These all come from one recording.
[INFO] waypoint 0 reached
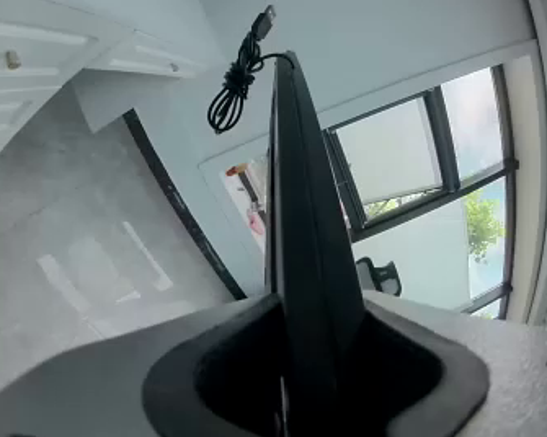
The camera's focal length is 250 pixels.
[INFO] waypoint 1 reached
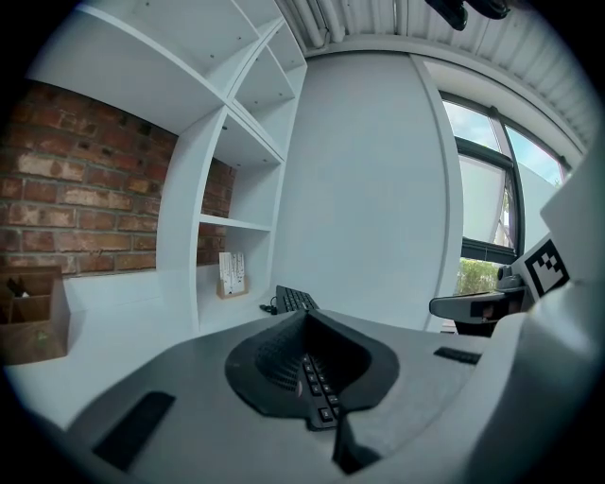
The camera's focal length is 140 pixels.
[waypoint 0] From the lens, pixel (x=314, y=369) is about 0.09 m away.
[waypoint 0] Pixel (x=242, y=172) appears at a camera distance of 1.66 m.
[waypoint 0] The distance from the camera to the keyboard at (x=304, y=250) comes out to 0.11 m.
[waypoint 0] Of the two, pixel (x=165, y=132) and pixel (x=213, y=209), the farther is pixel (x=213, y=209).
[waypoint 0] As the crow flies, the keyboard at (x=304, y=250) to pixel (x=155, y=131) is 1.50 m.
